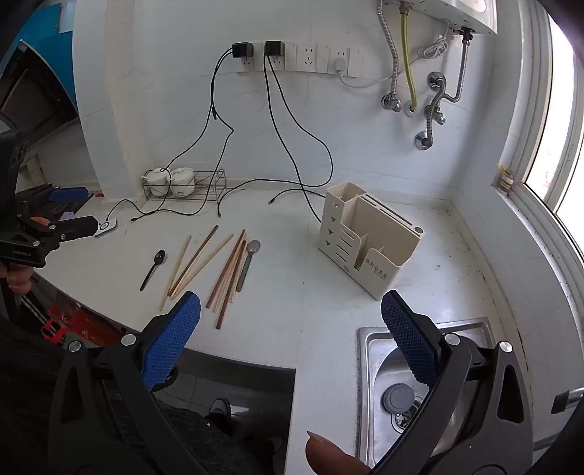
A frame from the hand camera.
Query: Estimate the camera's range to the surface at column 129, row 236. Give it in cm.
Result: Around 56.4 centimetres.
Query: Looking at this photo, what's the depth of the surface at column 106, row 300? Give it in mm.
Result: Around 395 millimetres.
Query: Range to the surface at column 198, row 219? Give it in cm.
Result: Around 63.3 centimetres.
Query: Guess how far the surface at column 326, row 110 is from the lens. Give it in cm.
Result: Around 57.1 centimetres.
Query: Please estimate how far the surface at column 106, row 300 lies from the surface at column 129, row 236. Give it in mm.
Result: Around 233 millimetres.
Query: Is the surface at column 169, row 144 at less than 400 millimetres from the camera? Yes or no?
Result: No.
